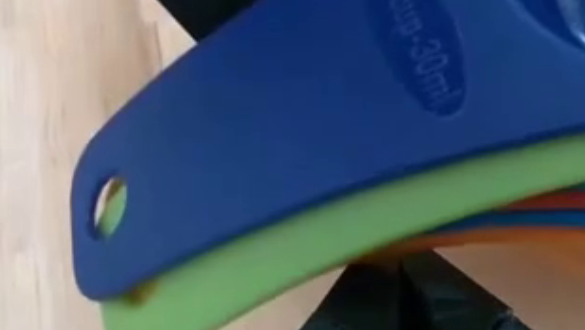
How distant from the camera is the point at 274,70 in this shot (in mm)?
87

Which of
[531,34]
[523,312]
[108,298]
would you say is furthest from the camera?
[523,312]

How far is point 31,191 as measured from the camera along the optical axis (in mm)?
210

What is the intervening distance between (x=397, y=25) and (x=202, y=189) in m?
0.036

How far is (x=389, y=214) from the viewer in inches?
2.96

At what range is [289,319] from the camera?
0.155 metres

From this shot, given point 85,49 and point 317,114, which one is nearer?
point 317,114

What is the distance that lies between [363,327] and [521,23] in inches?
1.56

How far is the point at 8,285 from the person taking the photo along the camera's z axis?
7.82 inches

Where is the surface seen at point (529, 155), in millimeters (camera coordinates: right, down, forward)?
(27, -1, 67)

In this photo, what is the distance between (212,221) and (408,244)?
0.097 ft

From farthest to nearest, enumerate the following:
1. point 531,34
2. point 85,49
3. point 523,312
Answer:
1. point 85,49
2. point 523,312
3. point 531,34

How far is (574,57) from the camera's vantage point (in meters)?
0.065

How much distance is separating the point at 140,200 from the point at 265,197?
2.5 centimetres

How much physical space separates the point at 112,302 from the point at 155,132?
0.091ft

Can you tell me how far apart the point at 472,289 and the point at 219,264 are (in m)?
0.035

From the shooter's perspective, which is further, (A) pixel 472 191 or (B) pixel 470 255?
(B) pixel 470 255

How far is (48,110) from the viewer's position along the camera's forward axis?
0.221 meters

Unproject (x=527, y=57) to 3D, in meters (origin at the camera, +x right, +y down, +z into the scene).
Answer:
(0.027, -0.012, 0.067)

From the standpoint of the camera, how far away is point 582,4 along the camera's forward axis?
0.080 metres

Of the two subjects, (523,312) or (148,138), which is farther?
(523,312)

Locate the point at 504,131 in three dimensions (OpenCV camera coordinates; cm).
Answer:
(2.4, -0.4, 6.6)

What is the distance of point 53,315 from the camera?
0.187 m
